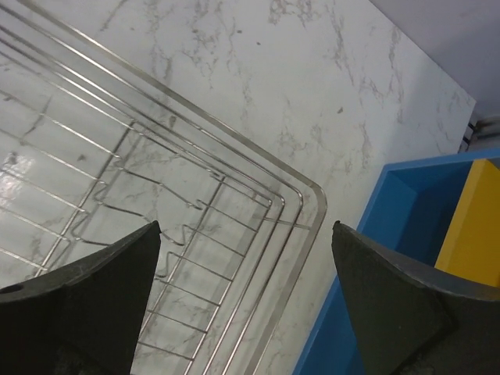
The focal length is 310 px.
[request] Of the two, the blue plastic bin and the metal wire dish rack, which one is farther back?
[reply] The blue plastic bin
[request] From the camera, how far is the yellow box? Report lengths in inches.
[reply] 11.5 in
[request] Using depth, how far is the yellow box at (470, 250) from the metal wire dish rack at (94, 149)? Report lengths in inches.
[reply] 15.3 in
